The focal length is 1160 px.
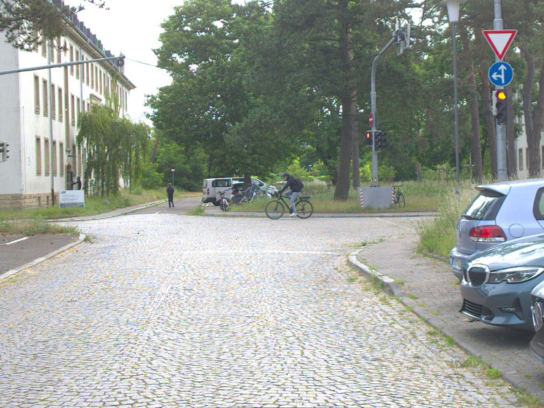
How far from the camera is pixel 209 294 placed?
15.8 m

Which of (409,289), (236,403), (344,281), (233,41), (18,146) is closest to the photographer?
(236,403)

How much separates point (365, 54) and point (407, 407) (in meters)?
48.8

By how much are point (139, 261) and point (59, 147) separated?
4826 cm

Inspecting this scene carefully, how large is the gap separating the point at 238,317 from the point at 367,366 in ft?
11.4

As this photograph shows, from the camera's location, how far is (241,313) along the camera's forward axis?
43.9 ft

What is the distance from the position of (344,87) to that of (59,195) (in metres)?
22.4

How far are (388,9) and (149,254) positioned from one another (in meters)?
27.6

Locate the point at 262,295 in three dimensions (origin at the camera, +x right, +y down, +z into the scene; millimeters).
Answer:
(-119, 1214, 15574)

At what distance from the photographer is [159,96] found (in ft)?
228

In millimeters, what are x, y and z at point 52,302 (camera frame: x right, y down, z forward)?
(-2901, 1294, 15401)

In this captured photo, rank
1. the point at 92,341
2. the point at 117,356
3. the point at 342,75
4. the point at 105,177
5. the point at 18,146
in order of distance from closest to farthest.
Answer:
the point at 117,356, the point at 92,341, the point at 342,75, the point at 18,146, the point at 105,177

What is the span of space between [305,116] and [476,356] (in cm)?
4354

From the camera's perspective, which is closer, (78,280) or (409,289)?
(409,289)

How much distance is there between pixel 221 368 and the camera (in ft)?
31.2

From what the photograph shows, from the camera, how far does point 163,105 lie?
234 feet

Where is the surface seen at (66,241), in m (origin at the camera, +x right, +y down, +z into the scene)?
(-5.45, 0.98, 30.86)

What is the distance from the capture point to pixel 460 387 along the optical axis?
879 cm

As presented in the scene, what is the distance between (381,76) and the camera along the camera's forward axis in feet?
172

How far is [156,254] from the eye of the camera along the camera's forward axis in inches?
974

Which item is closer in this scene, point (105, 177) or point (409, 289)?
point (409, 289)

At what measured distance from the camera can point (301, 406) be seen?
25.8 feet

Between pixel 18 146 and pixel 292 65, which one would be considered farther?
pixel 18 146
